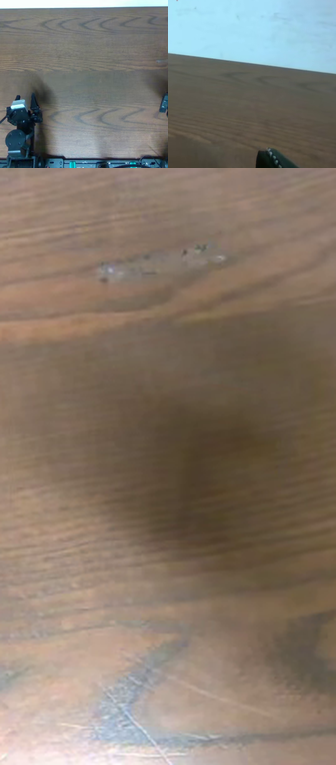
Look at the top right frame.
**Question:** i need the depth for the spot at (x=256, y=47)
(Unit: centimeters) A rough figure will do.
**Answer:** 61cm

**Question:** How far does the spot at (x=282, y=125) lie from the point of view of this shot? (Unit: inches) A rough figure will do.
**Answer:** 15in

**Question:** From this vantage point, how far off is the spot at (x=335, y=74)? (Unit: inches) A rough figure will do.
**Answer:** 26in

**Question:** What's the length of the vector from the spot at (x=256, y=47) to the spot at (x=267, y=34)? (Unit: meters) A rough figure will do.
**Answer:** 0.05m

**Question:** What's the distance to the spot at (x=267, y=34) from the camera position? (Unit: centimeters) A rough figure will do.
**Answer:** 59cm

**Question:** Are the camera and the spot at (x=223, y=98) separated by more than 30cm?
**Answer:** yes

